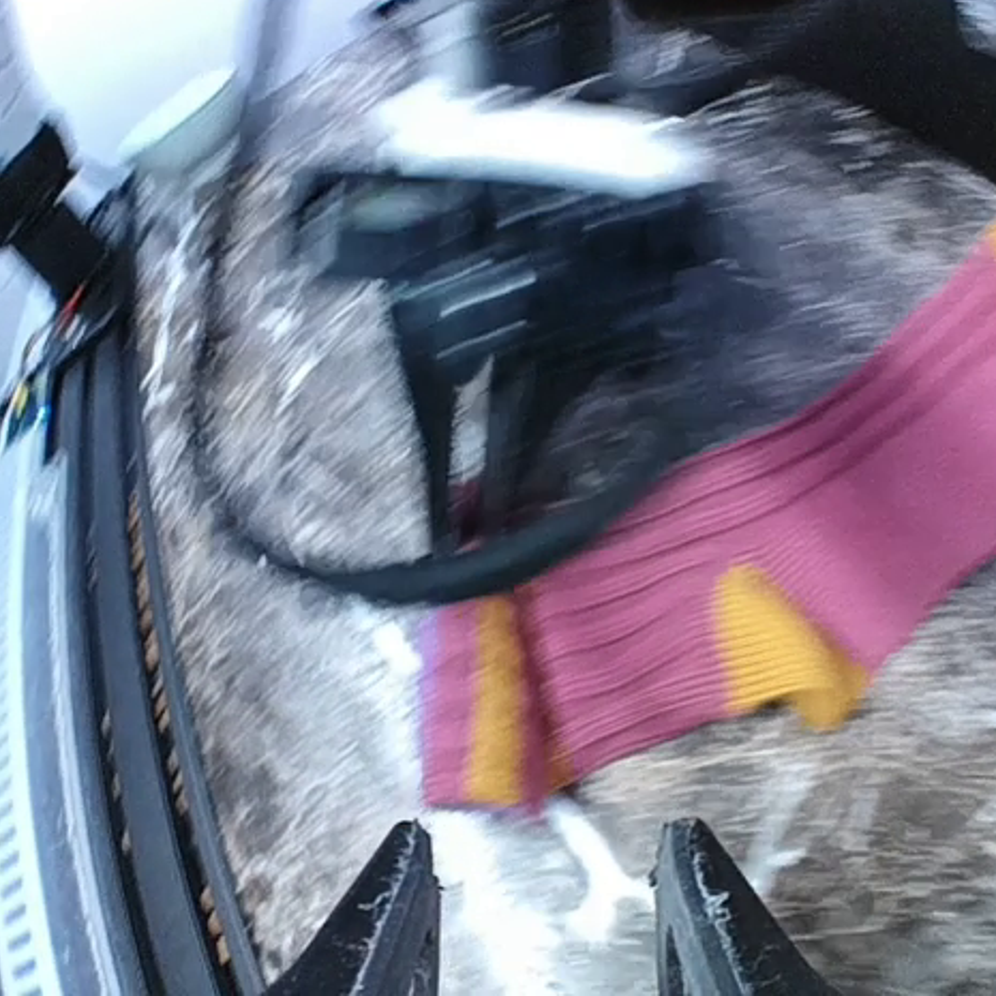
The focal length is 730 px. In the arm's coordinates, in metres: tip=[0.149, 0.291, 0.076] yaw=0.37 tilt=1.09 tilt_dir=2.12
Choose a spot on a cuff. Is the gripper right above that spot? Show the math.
Cuff: pixel (480, 699)
Going straight down, the gripper lands at: (647, 885)
Offset right in the picture ≈ -0.033 m
Offset up in the picture ≈ 0.043 m
Picture right, in the arm's axes = (cos(yaw), sin(yaw)) = (cos(0.37), sin(0.37)) = (0.932, 0.362)
Picture up, in the arm's axes = (-sin(yaw), cos(yaw)) = (-0.362, 0.932)
Move = offset right × picture right + offset up × picture up = -0.033 × (0.932, 0.362) + 0.043 × (-0.362, 0.932) = (-0.046, 0.028) m
Target = tip + move = (0.149, 0.291) + (-0.046, 0.028) = (0.103, 0.319) m
Distance to move = √((-0.046)² + 0.028²) = 0.054 m
Lined up (within 0.02 m)? 0.054 ≥ 0.02, so no
